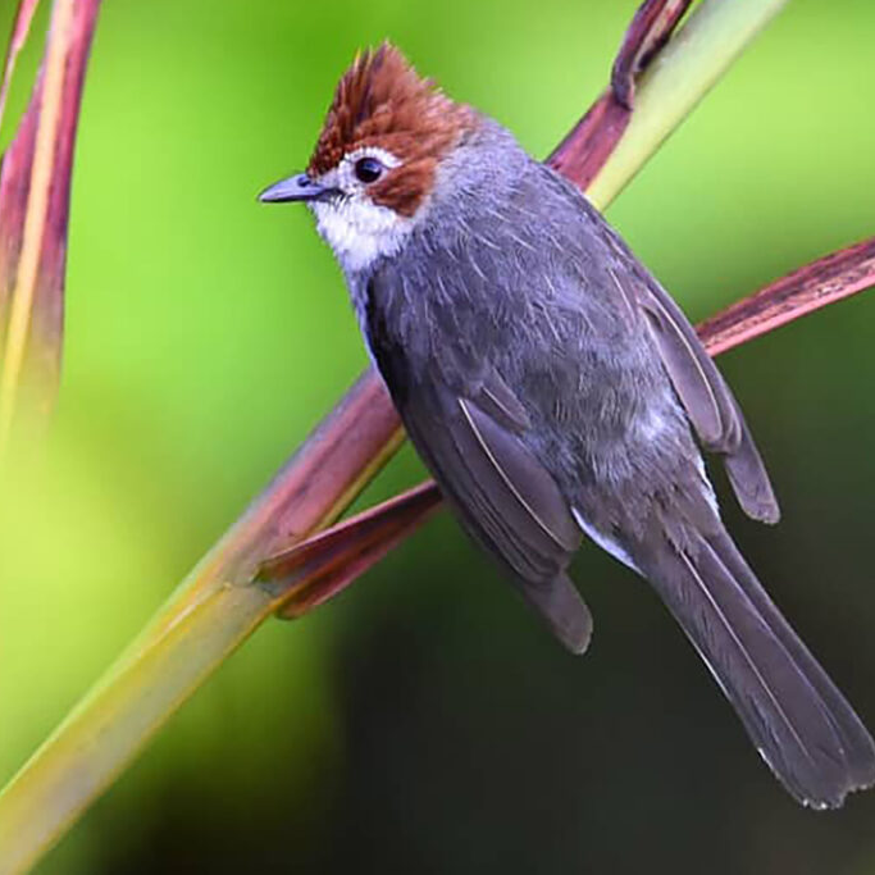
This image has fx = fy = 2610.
**Tell me: pixel <22, 232> or the bird at <563, 397>, which is nearer the camera? Answer in a sentence.**
The nearer one is pixel <22, 232>.

**Which has the larger distance to the camera, pixel <155, 662> or pixel <185, 455>? Answer in a sentence.**
The farther one is pixel <185, 455>.

**How far does pixel <218, 60> lie from the point of view of this shot? Tell me briefly.**
Close to 43.9 cm.

